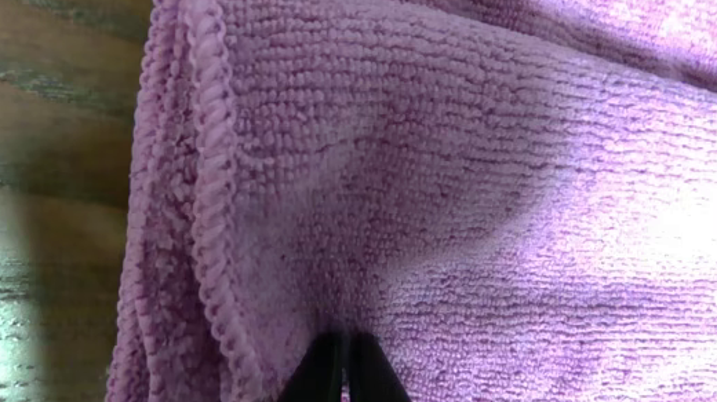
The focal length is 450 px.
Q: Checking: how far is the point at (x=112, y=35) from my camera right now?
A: 7.1 cm.
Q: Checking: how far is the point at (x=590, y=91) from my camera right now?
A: 9.8 cm.
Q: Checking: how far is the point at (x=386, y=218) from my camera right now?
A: 8.9 cm.
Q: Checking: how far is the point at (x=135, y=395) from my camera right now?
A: 7.7 cm.
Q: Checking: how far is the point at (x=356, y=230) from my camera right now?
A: 8.8 cm.
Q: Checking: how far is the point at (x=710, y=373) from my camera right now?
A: 13.8 cm.
